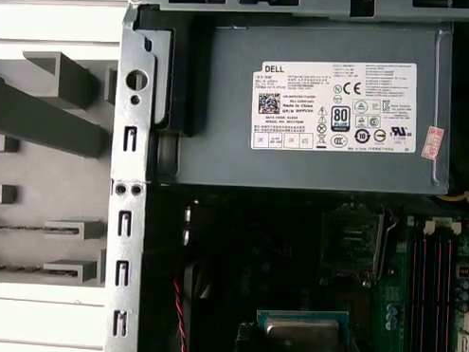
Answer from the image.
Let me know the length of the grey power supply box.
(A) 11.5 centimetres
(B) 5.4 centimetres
(A)
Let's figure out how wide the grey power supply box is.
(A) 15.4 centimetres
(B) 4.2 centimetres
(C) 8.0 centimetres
(C)
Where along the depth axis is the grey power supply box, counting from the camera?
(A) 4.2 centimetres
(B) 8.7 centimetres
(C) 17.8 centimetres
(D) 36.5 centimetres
(C)
